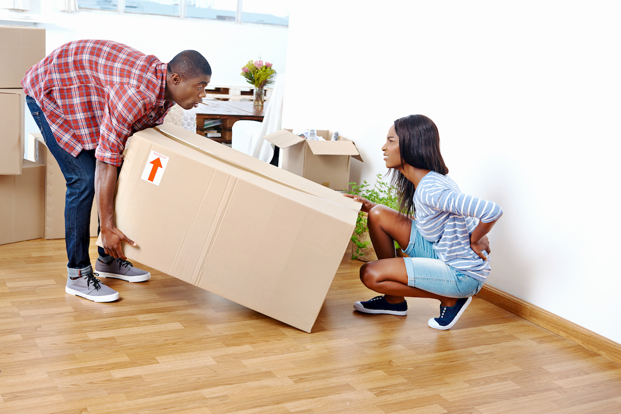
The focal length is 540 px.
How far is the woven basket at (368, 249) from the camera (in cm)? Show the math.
Endpoints: (360, 233), (370, 261)
Actual size: about 13.4 cm
Size in pixels = sqrt((370 - 360)^2 + (261 - 233)^2) = 30 px
Depth = focal length * actual size / size in pixels = 540 * 13.4 / 30 = 241.2 cm
